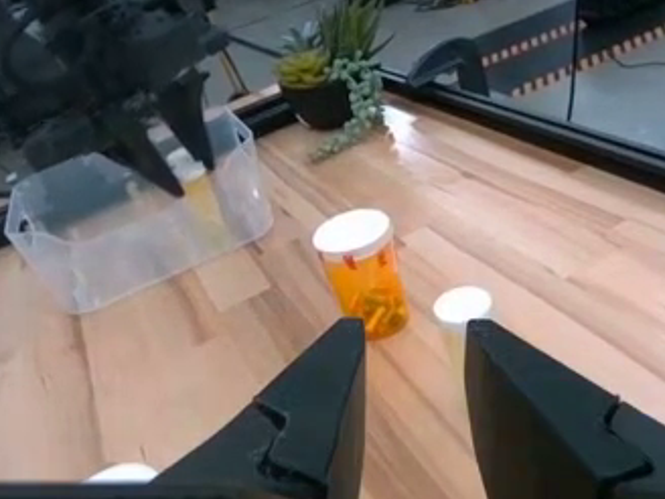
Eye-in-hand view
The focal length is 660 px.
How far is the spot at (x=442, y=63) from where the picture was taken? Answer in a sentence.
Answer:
The depth is 72.0 centimeters.
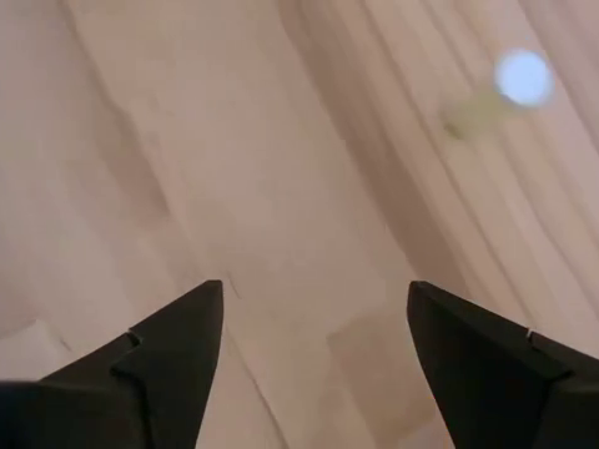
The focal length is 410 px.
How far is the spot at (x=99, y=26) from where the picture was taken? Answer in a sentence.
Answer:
The depth is 24.1 centimeters.
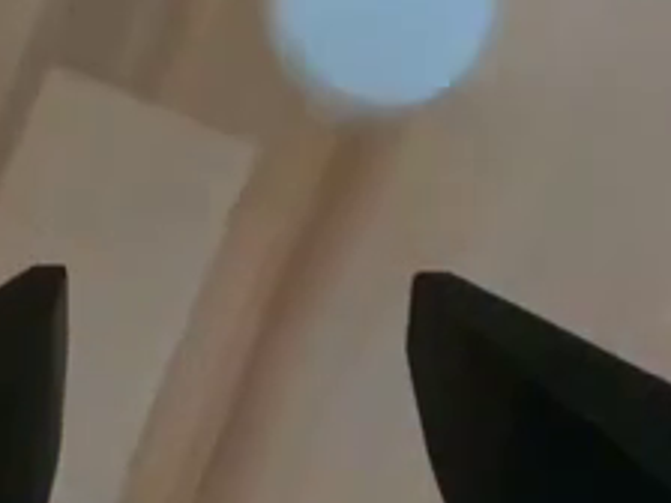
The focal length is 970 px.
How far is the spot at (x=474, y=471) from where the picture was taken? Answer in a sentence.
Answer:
The depth is 9.5 centimeters.
